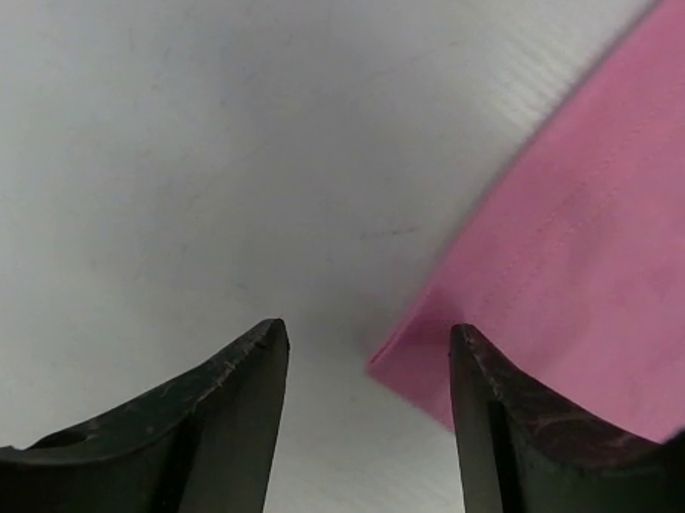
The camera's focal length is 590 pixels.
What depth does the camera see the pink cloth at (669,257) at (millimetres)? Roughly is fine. about 145 mm
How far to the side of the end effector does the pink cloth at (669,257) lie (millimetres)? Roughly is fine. right: 76 mm
